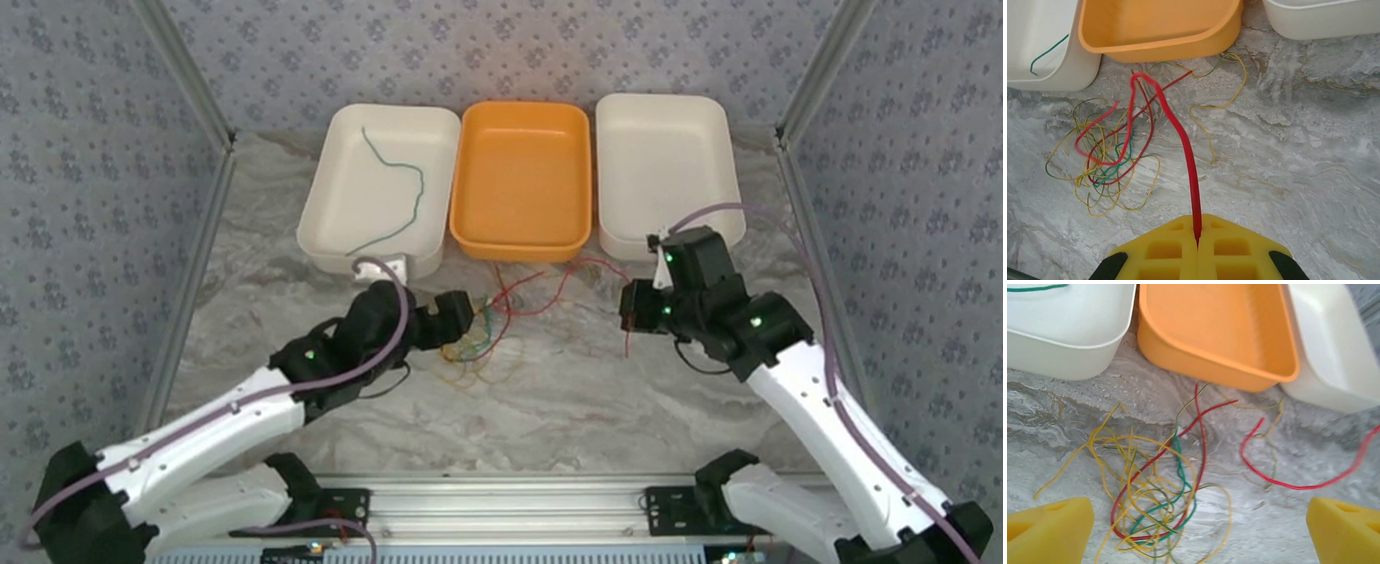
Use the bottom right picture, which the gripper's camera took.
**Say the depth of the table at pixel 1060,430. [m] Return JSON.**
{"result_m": 0.227}

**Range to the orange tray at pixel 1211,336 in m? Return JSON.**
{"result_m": 0.375}

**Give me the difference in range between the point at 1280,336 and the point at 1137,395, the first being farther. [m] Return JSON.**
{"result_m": 0.100}

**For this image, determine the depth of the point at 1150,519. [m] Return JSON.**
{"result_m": 0.238}

